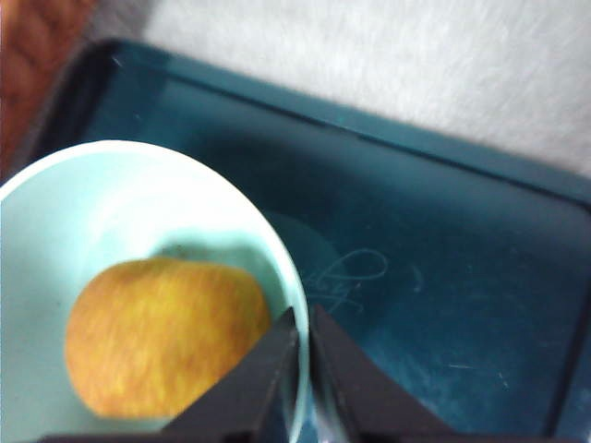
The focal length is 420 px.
[request] Has pixel <485, 197> got more than 11 inches of space between it and the camera?
[reply] no
[request] Roughly how far is pixel <410, 219> from the small oval brown-skinned fruit located at <166, 336> in the actual scene?
[reply] 4.2 inches
[request] Pixel <446, 381> and pixel <327, 262>: distance?
[reply] 2.6 inches
